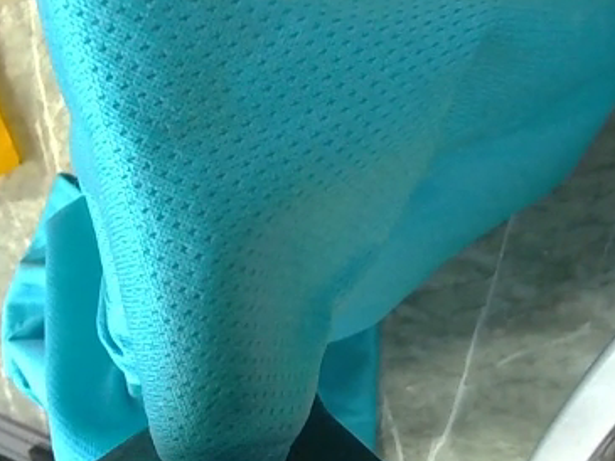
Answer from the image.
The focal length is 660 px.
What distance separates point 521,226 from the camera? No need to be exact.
The photo places point 521,226 at a depth of 0.25 m.
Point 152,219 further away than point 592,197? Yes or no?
no
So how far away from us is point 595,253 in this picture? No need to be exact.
From where the picture was taken, point 595,253 is about 0.24 m away.
